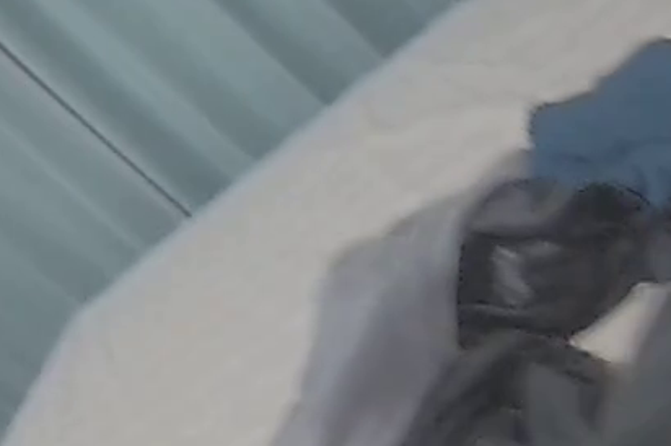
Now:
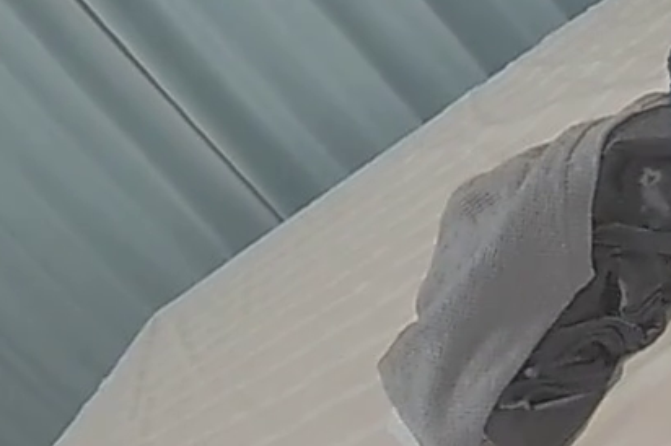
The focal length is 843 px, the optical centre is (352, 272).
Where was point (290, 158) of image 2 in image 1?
[192, 151]
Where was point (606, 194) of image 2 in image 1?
[465, 278]
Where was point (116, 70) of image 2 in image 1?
[11, 75]
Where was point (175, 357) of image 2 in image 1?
[97, 369]
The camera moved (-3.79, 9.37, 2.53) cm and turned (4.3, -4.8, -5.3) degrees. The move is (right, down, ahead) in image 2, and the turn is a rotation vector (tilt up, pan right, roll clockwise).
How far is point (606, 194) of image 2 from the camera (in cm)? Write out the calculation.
In image 1: (465, 278)
Lens distortion: small
Without the rotation = (465, 278) rotated by (-4.3, 4.8, 5.3) degrees = (534, 356)
Shift in y = 356 - 194 = 162 px
Pixels from centre = 356 - 272 = 84 px
Depth = (focal length * move down - pixels from centre * move ahead) / shift = (843 * 9.37 - 84 * 2.53) / 162 = (7898.91 - 212.52) / 162 = 7686.39 / 162 = 47.4 cm
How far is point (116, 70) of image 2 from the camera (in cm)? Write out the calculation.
In image 1: (11, 75)
Lens distortion: too large to triangulate
Depth: about 185.9 cm
